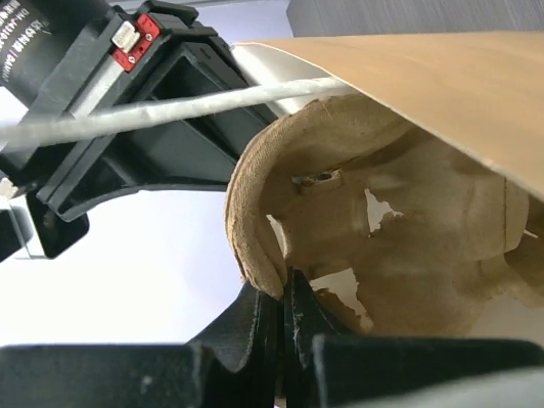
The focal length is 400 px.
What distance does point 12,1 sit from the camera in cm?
15.1

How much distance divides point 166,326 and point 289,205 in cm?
68.5

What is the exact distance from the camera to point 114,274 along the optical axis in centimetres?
74.9

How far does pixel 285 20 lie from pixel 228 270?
57.6 cm

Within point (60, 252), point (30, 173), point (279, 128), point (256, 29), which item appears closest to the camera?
point (279, 128)

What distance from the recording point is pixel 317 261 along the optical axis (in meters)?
0.15

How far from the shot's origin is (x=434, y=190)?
148 millimetres

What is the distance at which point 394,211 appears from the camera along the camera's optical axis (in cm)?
15.6

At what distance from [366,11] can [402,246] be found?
582mm

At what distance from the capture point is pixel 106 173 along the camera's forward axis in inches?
7.00

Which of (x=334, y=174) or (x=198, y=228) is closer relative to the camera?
(x=334, y=174)

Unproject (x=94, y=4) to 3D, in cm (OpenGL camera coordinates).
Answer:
(-7.0, 7.9, -16.4)

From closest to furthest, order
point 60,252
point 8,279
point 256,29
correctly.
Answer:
point 60,252 < point 8,279 < point 256,29

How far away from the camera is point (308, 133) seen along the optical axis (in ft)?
0.38

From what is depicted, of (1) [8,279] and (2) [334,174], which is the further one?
(1) [8,279]

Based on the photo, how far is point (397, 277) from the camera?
0.511 ft

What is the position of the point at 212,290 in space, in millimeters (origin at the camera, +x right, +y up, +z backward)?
(-116, -170, -782)

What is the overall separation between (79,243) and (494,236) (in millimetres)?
743

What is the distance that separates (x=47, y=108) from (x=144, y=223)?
0.65 meters

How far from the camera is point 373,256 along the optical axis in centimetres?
15.7

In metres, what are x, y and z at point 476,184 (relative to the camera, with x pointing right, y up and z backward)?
(0.074, 0.007, -0.143)

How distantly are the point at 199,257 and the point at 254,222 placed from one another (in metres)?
0.70
